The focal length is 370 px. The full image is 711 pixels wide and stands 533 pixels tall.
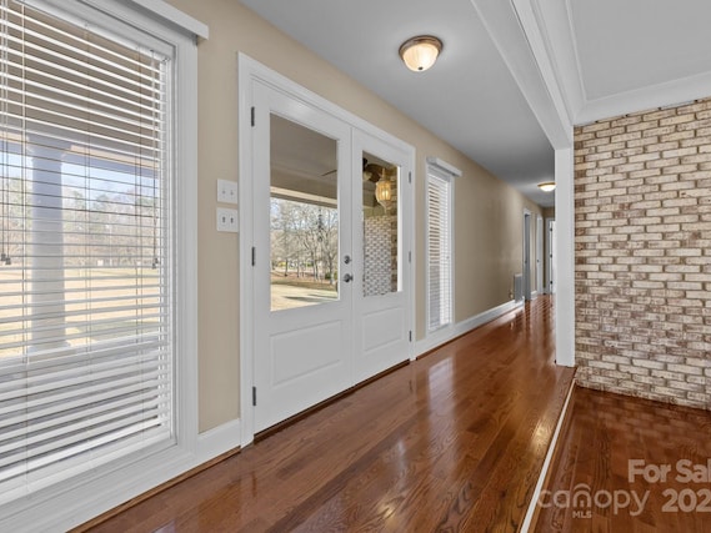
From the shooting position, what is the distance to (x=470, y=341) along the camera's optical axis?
4497mm

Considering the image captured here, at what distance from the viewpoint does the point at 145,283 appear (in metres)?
1.68

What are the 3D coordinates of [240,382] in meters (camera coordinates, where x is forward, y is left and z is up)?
(2.02, 0.62, -0.63)

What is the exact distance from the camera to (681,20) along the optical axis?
85.3 inches

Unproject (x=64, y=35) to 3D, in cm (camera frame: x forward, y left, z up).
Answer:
(143, 111, 88)

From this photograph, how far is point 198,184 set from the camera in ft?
5.98

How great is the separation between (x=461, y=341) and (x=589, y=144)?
2.47 m

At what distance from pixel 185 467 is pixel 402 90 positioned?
2972mm

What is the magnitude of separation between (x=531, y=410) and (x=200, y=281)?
87.2 inches

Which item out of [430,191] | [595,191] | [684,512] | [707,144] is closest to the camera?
[684,512]

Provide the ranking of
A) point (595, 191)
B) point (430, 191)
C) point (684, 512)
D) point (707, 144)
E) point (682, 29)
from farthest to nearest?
point (430, 191) → point (595, 191) → point (707, 144) → point (682, 29) → point (684, 512)

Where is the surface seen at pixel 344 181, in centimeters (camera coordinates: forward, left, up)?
(278, 8, 64)

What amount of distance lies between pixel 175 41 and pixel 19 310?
1300 millimetres

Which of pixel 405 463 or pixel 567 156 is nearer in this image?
pixel 405 463

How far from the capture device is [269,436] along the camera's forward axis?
2147mm

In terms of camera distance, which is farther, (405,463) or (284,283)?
(284,283)

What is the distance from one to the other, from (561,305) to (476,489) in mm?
2351

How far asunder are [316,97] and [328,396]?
2060 millimetres

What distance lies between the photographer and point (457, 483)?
5.49 feet

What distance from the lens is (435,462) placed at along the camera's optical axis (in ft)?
6.06

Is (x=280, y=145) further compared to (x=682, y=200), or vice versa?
(x=682, y=200)

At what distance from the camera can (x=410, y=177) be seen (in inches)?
142

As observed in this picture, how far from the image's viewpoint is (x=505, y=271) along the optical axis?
6.85m
